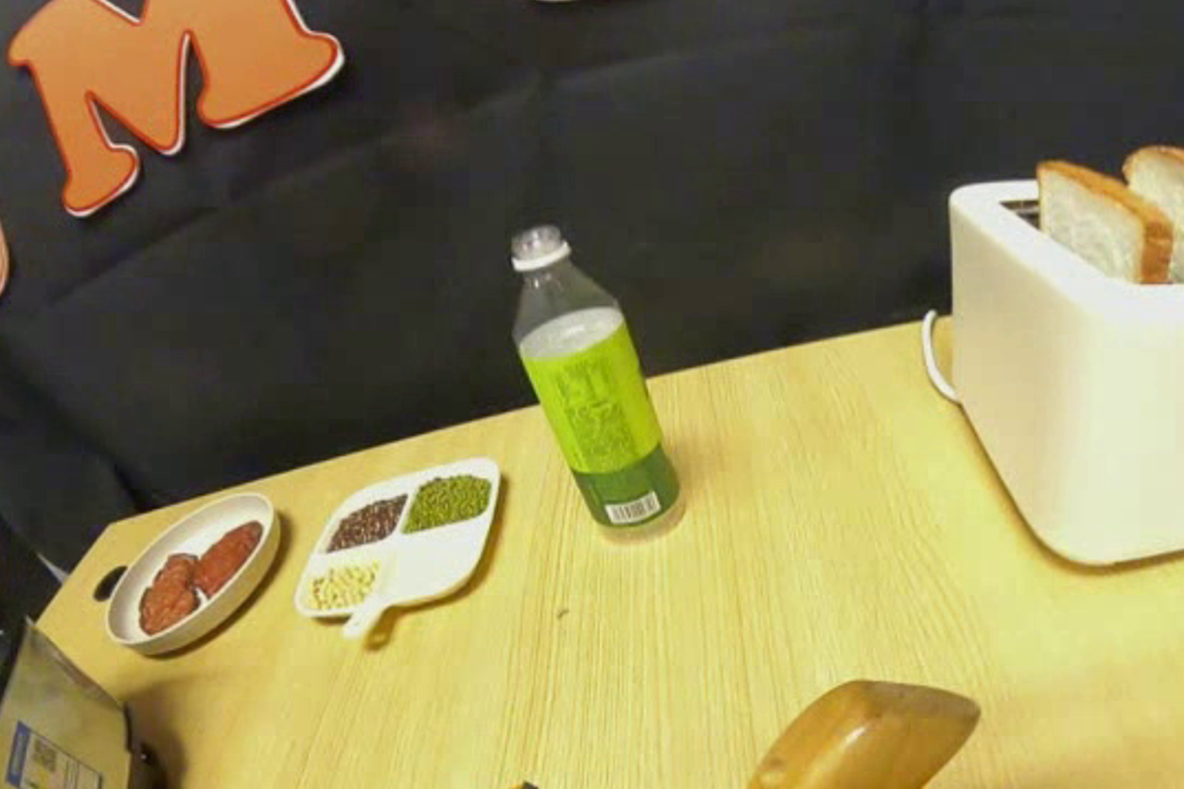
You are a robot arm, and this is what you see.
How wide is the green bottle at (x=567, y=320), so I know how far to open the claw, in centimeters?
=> 5.6 cm
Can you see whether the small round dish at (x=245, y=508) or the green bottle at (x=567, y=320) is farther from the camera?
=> the small round dish
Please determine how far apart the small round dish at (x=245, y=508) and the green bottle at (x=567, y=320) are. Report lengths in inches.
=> 16.6 in
